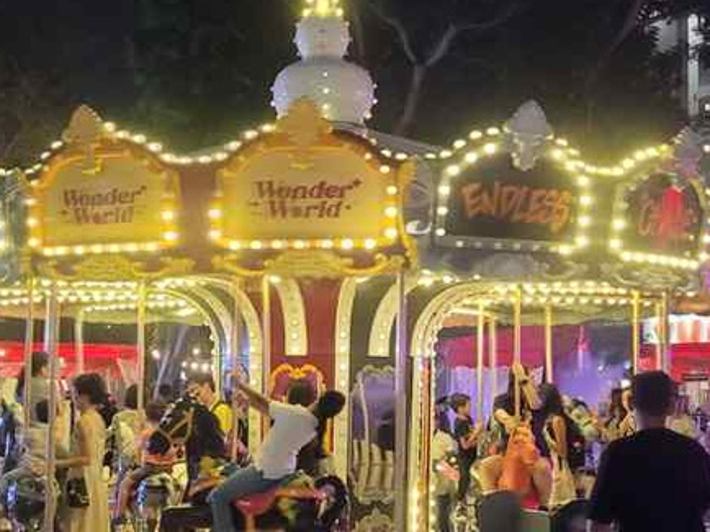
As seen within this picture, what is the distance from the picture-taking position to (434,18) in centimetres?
2281

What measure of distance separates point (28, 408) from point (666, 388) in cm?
602

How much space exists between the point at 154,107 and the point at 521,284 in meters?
14.1

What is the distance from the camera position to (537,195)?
9.01m

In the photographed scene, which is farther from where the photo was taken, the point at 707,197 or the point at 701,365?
the point at 701,365

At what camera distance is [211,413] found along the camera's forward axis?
33.2 feet

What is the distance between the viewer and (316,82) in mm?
10622

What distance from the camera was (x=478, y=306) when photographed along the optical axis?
13.8 meters

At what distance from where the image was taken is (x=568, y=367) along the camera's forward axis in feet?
111

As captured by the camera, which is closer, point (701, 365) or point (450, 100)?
point (450, 100)

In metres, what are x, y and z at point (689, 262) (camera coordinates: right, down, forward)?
(2.72, -0.02, 10.17)

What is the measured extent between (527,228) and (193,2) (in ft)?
51.7

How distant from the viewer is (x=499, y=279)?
30.8 feet

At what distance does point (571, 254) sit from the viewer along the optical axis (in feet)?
30.5

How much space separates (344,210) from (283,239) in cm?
49

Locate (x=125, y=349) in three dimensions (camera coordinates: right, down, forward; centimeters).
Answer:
(-678, 246, 3609)

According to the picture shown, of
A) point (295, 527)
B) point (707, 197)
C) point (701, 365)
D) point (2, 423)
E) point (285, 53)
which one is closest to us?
point (295, 527)

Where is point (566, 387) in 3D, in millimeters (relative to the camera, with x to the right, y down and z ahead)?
(5340, 3068, 31239)

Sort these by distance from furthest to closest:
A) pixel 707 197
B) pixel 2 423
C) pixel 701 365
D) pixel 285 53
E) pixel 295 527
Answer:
pixel 701 365
pixel 285 53
pixel 2 423
pixel 707 197
pixel 295 527

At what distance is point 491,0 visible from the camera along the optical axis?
22.9 meters

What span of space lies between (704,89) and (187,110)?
3584cm

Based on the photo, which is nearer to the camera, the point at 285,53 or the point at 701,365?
the point at 285,53

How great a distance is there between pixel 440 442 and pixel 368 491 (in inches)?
38.1
